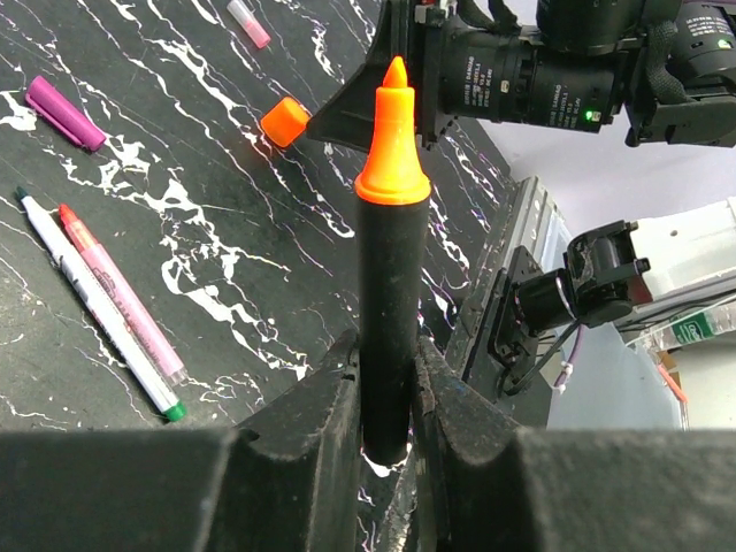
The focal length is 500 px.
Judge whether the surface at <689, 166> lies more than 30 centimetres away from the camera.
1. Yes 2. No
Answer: 1.
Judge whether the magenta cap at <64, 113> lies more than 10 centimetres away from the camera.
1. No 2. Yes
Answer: 2.
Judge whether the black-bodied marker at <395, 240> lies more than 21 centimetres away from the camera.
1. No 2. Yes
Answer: 1.
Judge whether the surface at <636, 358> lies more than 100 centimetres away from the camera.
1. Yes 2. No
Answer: 2.
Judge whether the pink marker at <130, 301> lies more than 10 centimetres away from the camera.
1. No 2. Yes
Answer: 2.
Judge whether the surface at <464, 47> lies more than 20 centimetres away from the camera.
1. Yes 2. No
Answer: 1.
